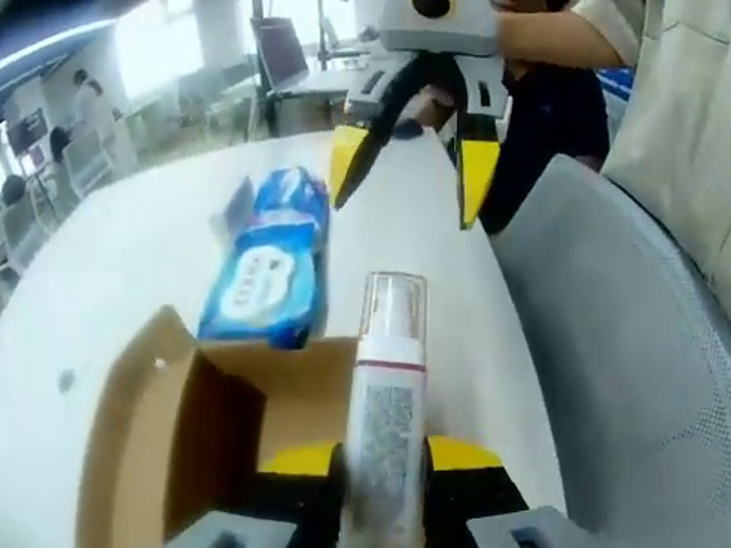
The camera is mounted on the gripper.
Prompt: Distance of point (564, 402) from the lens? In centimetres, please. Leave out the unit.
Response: 25

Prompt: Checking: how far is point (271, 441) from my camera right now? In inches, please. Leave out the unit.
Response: 9

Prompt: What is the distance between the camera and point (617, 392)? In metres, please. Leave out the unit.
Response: 0.20

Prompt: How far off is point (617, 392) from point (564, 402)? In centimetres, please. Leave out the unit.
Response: 6

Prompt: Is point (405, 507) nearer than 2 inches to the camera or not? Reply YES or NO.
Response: NO.

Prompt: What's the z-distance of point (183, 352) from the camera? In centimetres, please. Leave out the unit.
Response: 22

